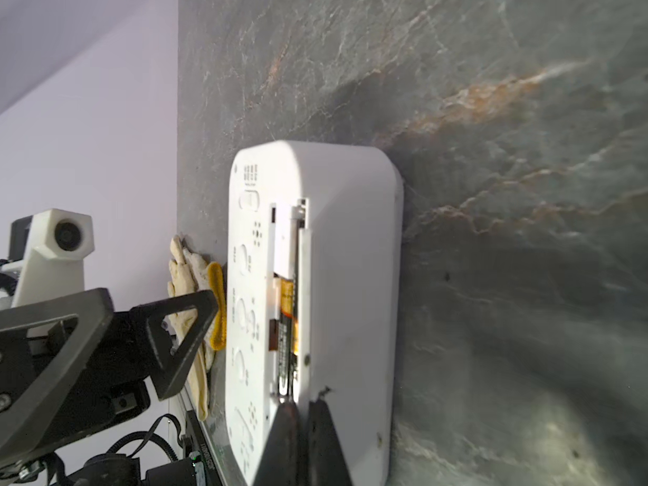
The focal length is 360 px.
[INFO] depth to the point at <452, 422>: 12.3 cm
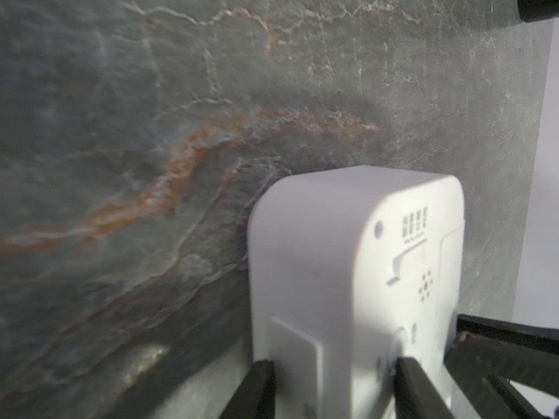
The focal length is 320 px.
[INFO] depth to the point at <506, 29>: 27.6 cm
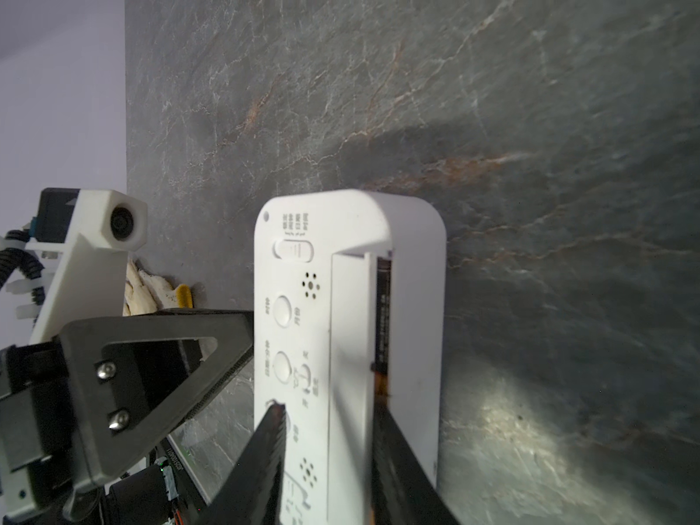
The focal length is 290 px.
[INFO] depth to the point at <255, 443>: 7.4 cm
